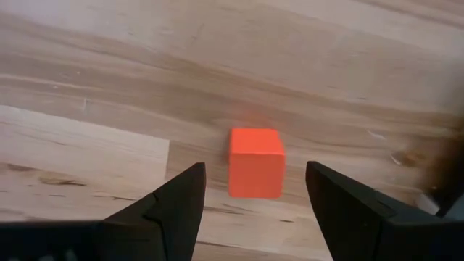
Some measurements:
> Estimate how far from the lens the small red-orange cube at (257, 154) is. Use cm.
Approximately 12.3 centimeters
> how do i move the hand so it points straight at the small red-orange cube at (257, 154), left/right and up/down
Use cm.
0.0 centimeters to the left and 0.1 centimeters up
